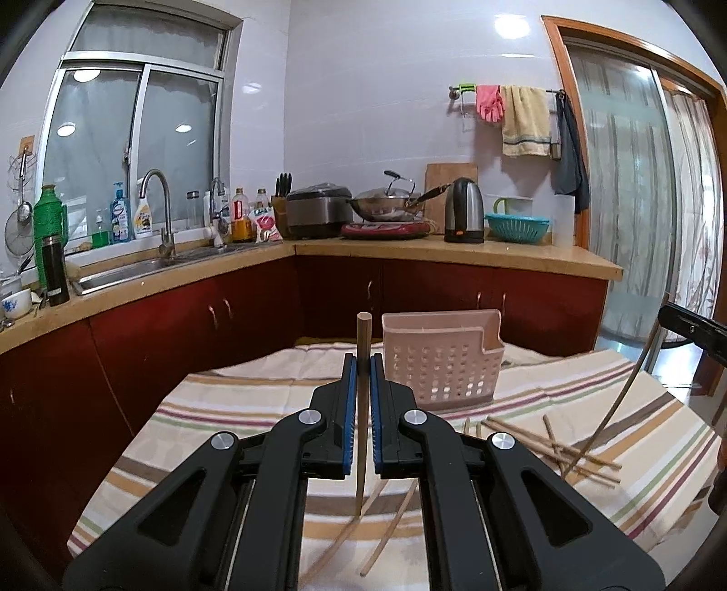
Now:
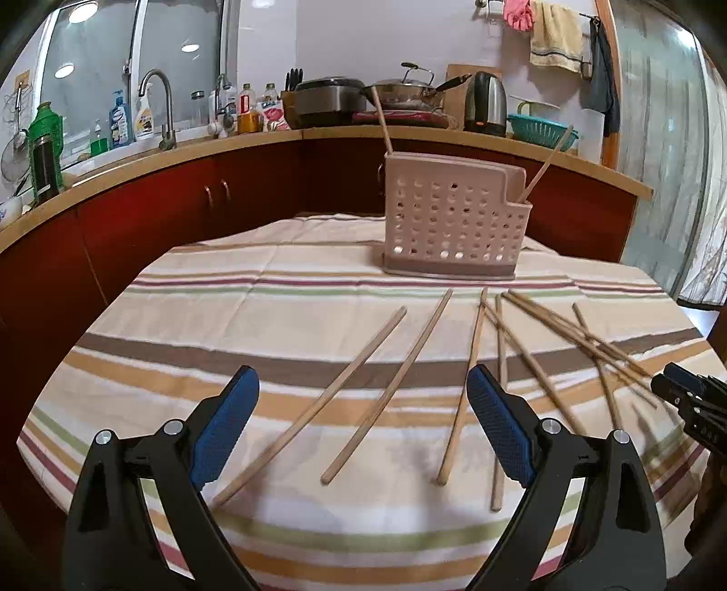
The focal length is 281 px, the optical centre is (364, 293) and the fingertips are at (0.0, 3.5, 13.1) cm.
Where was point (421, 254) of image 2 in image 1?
[415, 399]
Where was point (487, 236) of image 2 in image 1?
[468, 379]
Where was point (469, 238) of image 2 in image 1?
[454, 383]
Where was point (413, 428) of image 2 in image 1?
[417, 537]
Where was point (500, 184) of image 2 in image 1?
[478, 339]
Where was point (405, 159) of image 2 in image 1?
[399, 332]
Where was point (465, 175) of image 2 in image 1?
[448, 338]
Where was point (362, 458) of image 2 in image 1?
[385, 558]
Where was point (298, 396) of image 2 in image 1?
[334, 523]
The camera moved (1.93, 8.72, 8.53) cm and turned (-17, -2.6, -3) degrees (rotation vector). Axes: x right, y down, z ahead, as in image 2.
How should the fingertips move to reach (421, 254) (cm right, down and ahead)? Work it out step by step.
Same point in image 1: (415, 399)
Lens distortion: too large to triangulate
Depth by eye ≈ 33.2 cm
Right of the camera ≈ 6.9 cm
Down from the camera ≈ -4.8 cm
Offset = (right, down, depth) − fingertips = (6.9, -4.8, 33.2) − (0.0, 3.5, 13.1) = (6.9, -8.3, 20.1) cm
Is that point where the fingertips would close? no
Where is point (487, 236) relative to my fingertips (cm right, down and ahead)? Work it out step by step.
Same point in image 1: (468, 379)
Lens distortion: too large to triangulate
Depth by eye ≈ 30.9 cm
Right of the camera ≈ 14.7 cm
Down from the camera ≈ -6.9 cm
Offset = (right, down, depth) − fingertips = (14.7, -6.9, 30.9) − (0.0, 3.5, 13.1) = (14.7, -10.4, 17.8) cm
Is that point where the fingertips would close? no
